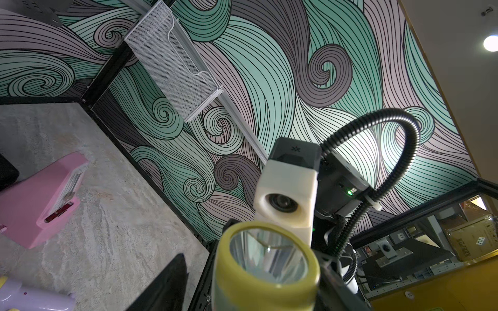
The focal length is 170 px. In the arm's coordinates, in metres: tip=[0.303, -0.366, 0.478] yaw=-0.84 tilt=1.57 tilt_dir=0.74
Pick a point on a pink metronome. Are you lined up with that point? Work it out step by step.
Pink metronome: pixel (40, 193)
Going straight down, the gripper lands: below the image
Error right in the image ≈ -0.162 m
Error up in the image ≈ 0.185 m
Image right, in the arm's axes = (cos(yaw), sin(yaw)) = (cos(-0.84), sin(-0.84)) = (0.667, -0.745)
Image up, in the arm's axes = (-sin(yaw), cos(yaw)) = (0.745, 0.667)
Move = error right · image right + error up · image up = -0.162 · (0.667, -0.745) + 0.185 · (0.745, 0.667) = (0.030, 0.244) m
New position = tip + move = (0.303, -0.366) + (0.030, 0.244) = (0.333, -0.122) m
Length of the move = √(0.030² + 0.244²) = 0.246 m
Lined up (within 0.02 m)? 0.246 ≥ 0.02, so no
